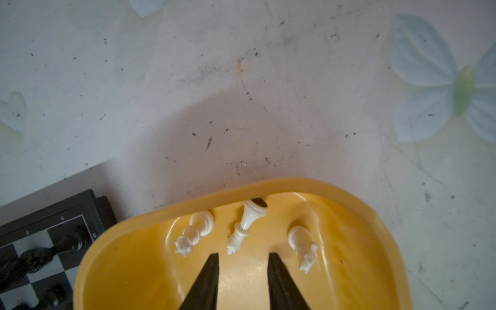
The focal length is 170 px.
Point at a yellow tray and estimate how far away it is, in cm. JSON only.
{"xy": [133, 273], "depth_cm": 11.8}
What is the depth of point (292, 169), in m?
0.14
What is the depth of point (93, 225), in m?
0.14
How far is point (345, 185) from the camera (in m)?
0.14
